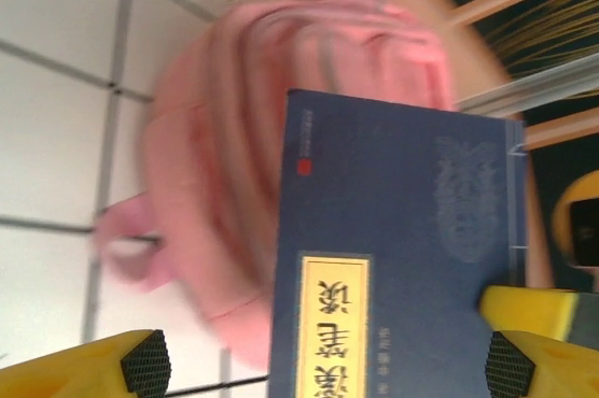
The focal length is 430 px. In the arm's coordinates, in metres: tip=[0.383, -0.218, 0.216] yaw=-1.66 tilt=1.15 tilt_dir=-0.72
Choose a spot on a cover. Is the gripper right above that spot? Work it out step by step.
Cover: pixel (403, 203)
Going straight down, the gripper lands at: (3, 355)
Offset right in the picture ≈ 0.097 m
Offset up in the picture ≈ 0.069 m
Picture right, in the arm's axes = (cos(yaw), sin(yaw)) = (cos(-1.66), sin(-1.66)) = (-0.089, -0.996)
Picture up, in the arm's axes = (-sin(yaw), cos(yaw)) = (0.996, -0.089)
Move = offset right × picture right + offset up × picture up = 0.097 × (-0.089, -0.996) + 0.069 × (0.996, -0.089) = (0.060, -0.103) m
New position = tip + move = (0.383, -0.218) + (0.060, -0.103) = (0.443, -0.321) m
Length of the move = √(0.060² + (-0.103)²) = 0.119 m
Lined up (within 0.02 m)? 0.119 ≥ 0.02, so no
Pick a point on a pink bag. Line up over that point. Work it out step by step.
Pink bag: pixel (343, 42)
Going straight down, the gripper lands at: (3, 355)
Offset right in the picture ≈ 0.189 m
Offset up in the picture ≈ 0.281 m
Picture right, in the arm's axes = (cos(yaw), sin(yaw)) = (cos(-1.66), sin(-1.66)) = (-0.089, -0.996)
Picture up, in the arm's axes = (-sin(yaw), cos(yaw)) = (0.996, -0.089)
Move = offset right × picture right + offset up × picture up = 0.189 × (-0.089, -0.996) + 0.281 × (0.996, -0.089) = (0.263, -0.213) m
New position = tip + move = (0.383, -0.218) + (0.263, -0.213) = (0.646, -0.431) m
Length of the move = √(0.263² + (-0.213)²) = 0.338 m
Already lined up (within 0.02 m)? 0.338 ≥ 0.02, so no
